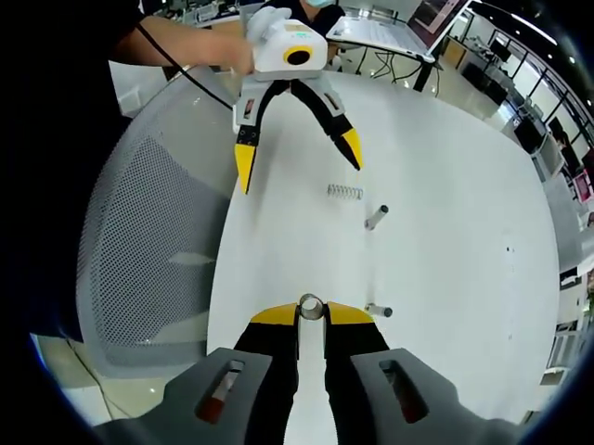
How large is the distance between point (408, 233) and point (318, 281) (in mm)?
157

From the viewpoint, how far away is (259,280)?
244mm

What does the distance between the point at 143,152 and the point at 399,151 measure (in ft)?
1.376

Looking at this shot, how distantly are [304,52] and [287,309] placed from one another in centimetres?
20.5

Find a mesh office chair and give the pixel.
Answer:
[149,241]

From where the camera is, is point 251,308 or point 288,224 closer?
point 251,308

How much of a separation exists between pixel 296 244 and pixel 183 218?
0.536 ft

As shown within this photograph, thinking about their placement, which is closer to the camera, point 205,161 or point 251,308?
point 251,308

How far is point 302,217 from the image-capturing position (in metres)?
0.279

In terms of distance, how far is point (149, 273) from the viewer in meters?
0.180

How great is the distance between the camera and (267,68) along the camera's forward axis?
0.486ft

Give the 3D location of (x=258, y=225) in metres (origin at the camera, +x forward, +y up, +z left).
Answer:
(0.272, -0.009, 0.066)

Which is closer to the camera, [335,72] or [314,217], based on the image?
[314,217]

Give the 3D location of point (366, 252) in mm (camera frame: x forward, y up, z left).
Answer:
(262, -46, -84)

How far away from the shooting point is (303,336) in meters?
0.218

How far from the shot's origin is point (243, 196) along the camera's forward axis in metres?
0.289

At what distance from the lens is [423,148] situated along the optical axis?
345 mm

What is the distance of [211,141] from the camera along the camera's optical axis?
27.1 centimetres
